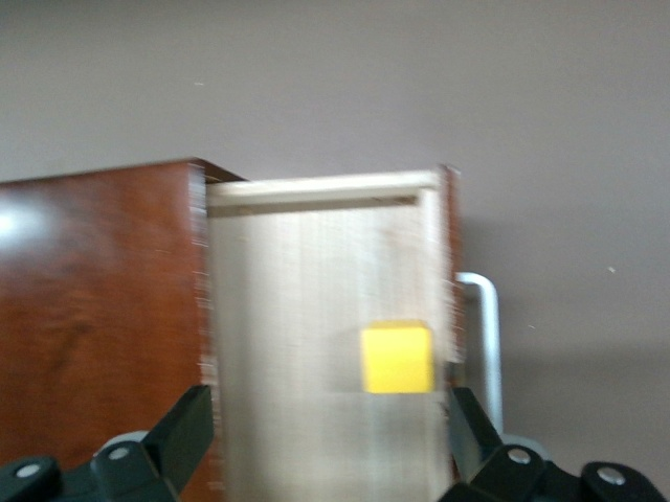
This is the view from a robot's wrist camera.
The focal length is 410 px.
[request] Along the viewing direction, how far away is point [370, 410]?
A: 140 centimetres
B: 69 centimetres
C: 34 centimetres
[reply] C
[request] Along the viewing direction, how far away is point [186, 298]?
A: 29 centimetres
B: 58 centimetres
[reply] A
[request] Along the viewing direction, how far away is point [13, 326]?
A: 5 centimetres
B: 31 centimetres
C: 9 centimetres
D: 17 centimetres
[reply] B
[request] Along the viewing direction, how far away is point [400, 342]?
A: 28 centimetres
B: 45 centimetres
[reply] A
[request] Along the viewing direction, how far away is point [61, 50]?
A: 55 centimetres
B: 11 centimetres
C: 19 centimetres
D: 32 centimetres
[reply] A
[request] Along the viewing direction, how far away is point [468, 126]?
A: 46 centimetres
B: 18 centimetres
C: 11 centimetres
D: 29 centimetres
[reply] A
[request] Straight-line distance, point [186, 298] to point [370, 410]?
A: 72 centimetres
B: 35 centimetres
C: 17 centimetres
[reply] C
